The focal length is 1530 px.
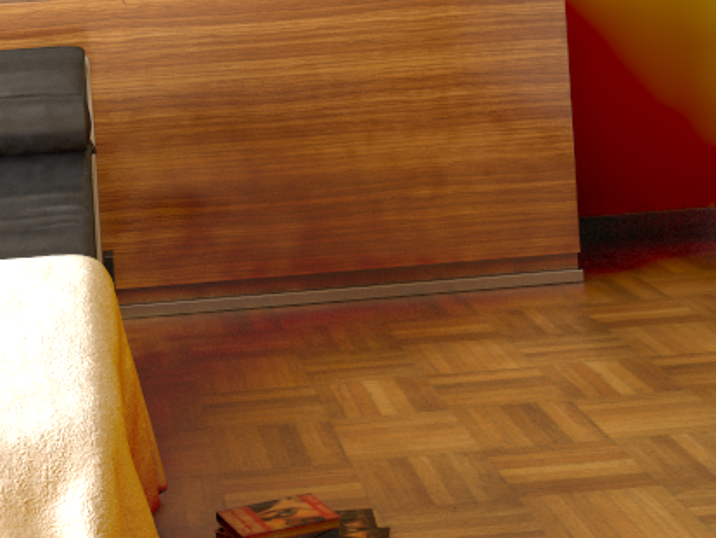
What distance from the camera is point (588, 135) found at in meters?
4.86

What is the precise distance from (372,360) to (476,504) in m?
0.95

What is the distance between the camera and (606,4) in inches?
189

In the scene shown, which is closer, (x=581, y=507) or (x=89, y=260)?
(x=89, y=260)

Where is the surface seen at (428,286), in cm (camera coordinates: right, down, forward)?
(19, 4, 443)

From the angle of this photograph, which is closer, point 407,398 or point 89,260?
point 89,260

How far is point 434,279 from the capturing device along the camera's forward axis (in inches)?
175

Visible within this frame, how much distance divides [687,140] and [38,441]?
10.4ft

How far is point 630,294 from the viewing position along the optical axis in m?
4.33

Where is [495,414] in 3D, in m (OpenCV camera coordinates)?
(0.28, 0.29, 3.38)

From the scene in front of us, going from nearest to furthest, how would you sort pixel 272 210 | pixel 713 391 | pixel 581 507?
pixel 581 507 < pixel 713 391 < pixel 272 210

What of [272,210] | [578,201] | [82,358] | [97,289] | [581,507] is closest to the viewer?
[82,358]

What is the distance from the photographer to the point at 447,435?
326 cm

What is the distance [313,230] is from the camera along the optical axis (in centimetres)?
432

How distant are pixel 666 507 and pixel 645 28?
2.31 metres

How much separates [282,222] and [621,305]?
0.92 m

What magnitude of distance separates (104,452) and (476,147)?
235 cm

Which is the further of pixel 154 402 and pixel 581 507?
pixel 154 402

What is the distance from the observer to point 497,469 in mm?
3057

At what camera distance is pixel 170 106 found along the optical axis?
418cm

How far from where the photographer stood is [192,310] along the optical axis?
432 centimetres

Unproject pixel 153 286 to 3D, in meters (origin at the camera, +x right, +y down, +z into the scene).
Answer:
(-0.57, 0.05, 4.28)

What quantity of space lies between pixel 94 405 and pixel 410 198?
2.21m
